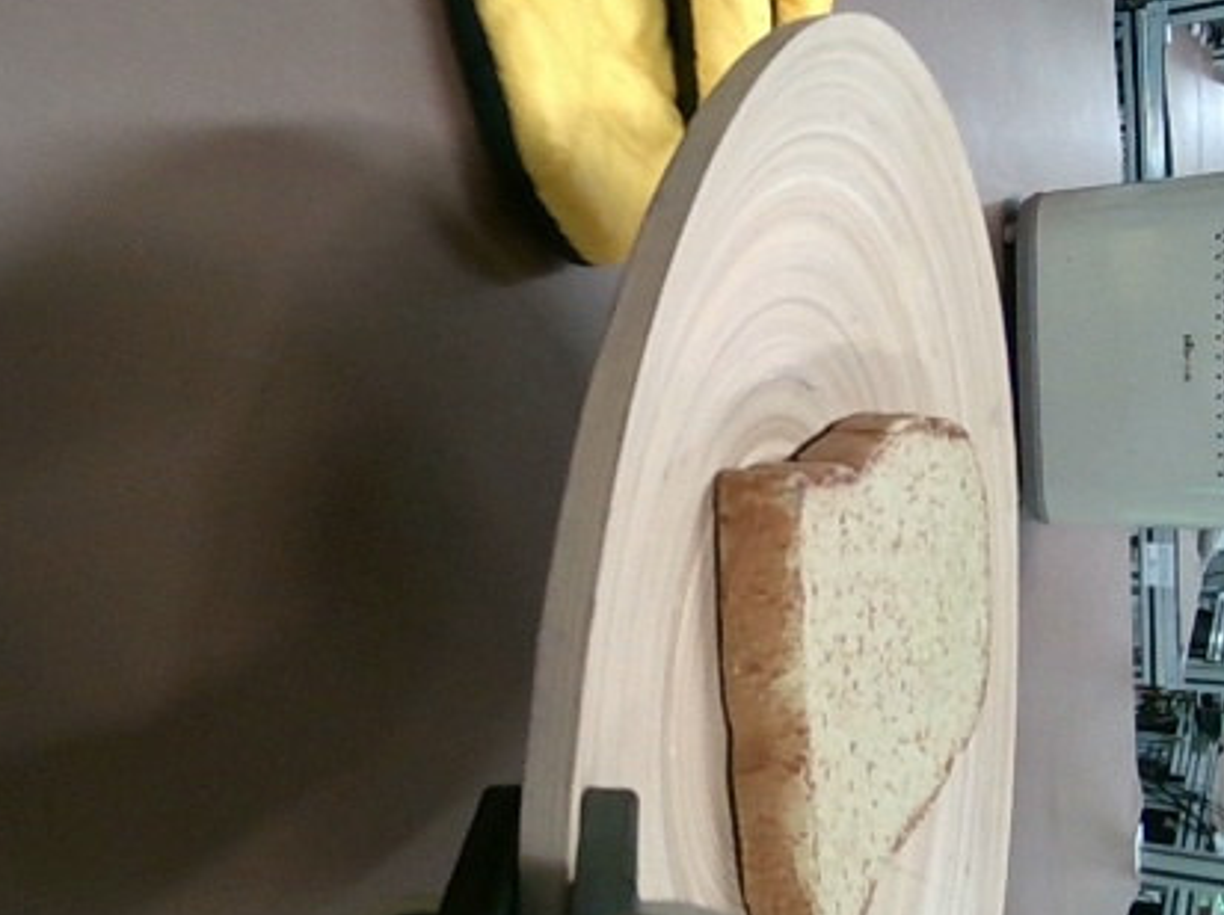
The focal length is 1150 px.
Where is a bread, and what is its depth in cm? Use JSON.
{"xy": [849, 549], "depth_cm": 25.5}
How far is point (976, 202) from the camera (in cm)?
32.2
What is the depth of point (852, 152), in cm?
25.0
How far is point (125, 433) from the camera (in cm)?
20.9
